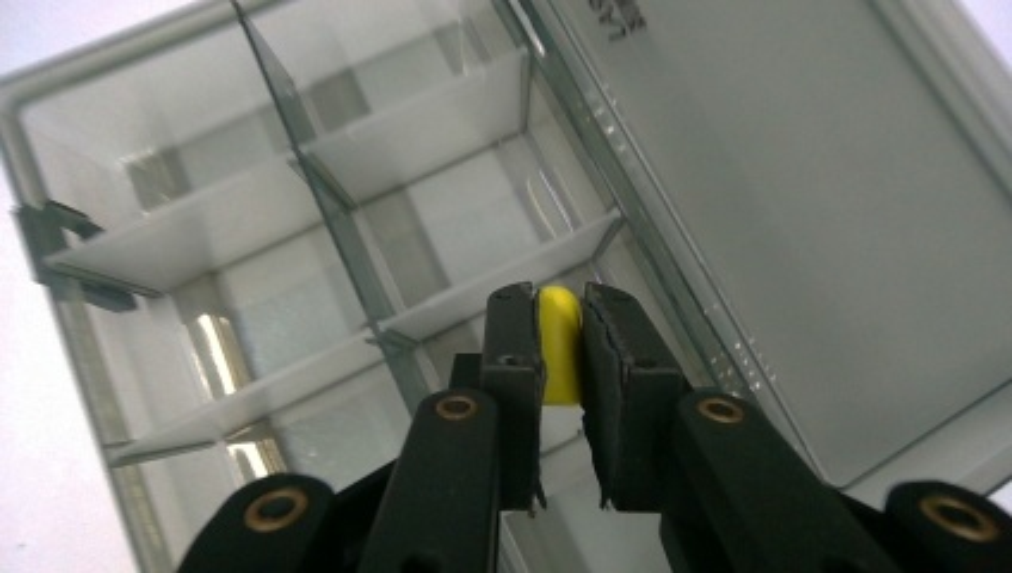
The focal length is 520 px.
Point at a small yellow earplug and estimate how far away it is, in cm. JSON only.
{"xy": [557, 302], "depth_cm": 9.2}
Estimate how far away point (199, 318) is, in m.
0.159
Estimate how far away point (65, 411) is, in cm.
15.7
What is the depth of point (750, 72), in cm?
17.1
